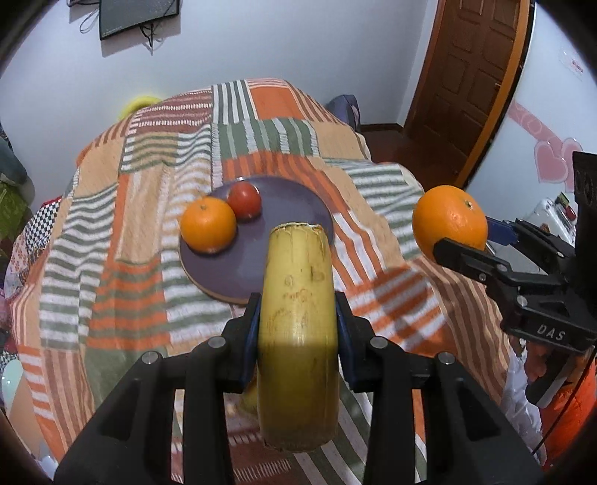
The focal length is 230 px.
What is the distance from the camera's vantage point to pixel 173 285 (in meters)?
0.225

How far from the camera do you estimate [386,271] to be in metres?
0.268

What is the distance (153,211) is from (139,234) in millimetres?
47

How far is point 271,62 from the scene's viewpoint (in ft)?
3.311

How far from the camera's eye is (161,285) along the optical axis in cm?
22.5

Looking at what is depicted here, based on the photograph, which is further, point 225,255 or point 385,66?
point 385,66

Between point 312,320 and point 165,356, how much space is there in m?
0.193

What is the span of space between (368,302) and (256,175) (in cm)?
23.3

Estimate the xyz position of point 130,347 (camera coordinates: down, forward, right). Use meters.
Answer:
(0.115, 0.177, -0.183)

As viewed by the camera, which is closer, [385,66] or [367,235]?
[367,235]

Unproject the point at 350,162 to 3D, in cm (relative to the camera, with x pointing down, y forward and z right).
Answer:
(-15.6, 43.5, 10.2)

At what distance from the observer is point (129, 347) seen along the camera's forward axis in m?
0.176

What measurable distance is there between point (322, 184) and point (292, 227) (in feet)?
0.830

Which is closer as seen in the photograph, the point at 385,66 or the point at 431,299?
the point at 431,299

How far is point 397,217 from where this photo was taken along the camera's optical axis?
31.1 cm

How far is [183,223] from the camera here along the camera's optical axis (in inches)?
9.33

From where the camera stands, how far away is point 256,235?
11.15 inches

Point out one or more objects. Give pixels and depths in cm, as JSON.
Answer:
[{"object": "mandarin", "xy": [208, 228], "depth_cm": 23.5}, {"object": "purple plate", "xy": [284, 209], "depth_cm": 30.6}, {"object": "striped bed cover", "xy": [112, 261], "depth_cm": 23.2}]
